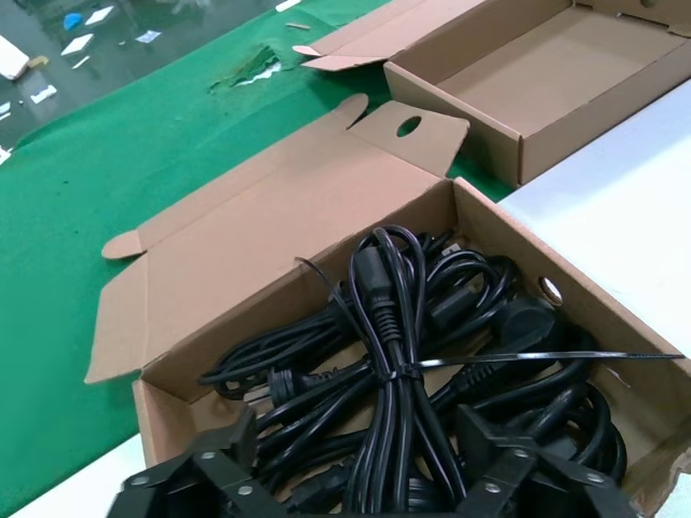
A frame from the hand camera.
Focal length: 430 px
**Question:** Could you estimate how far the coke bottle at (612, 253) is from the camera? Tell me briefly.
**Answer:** I can't tell, because I don't see any coke bottle.

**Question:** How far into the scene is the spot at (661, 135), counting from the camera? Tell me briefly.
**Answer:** Depth: 0.320 meters.

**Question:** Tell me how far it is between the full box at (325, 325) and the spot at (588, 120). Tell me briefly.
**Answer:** Straight line: 0.250 meters.

